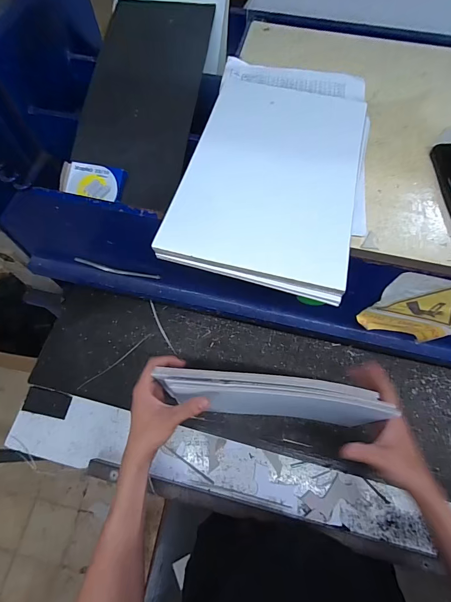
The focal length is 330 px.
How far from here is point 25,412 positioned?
2.070ft

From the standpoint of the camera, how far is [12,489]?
1.42 meters

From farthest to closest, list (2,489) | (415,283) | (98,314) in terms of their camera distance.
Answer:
(2,489) > (98,314) > (415,283)

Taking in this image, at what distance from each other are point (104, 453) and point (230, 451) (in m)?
0.24

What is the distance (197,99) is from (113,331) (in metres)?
0.45

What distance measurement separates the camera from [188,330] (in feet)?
2.21

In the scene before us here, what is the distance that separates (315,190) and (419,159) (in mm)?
157

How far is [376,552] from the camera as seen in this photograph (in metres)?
0.53

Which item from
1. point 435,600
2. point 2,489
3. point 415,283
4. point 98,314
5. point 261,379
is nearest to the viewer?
point 415,283

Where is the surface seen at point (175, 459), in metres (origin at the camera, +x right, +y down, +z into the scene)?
(-0.090, 0.288, 0.598)

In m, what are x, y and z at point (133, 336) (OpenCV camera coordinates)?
(-0.188, 0.073, 0.670)

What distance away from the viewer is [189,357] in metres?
0.65

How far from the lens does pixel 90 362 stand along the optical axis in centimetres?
65.5

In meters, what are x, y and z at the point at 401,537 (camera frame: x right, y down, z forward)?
(0.293, 0.394, 0.547)

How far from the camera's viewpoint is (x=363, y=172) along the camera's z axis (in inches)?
16.53

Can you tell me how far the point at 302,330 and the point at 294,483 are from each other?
0.28m

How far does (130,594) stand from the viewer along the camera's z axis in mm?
375

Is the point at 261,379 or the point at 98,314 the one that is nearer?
the point at 261,379

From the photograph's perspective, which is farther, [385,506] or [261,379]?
[385,506]

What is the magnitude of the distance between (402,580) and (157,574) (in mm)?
1003

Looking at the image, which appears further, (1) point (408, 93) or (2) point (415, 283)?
(1) point (408, 93)

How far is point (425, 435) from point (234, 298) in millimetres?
419

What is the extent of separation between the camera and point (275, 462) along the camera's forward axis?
0.59 m
